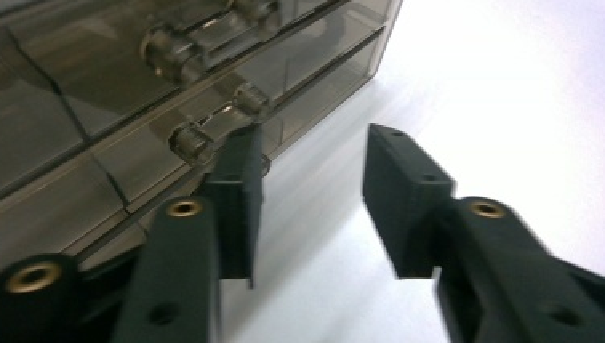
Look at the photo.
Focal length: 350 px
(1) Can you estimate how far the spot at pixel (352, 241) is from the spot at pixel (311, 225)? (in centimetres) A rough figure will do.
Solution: Roughly 2 cm
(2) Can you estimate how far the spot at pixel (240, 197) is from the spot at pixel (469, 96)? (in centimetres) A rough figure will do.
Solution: Roughly 19 cm
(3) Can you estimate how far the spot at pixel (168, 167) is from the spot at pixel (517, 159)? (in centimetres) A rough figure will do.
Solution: Roughly 18 cm
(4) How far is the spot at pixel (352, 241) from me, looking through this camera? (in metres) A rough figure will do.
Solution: Roughly 0.15 m
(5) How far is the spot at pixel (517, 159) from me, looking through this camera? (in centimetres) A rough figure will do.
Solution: Roughly 19 cm
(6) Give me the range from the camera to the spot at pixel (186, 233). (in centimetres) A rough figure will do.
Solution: Roughly 7 cm
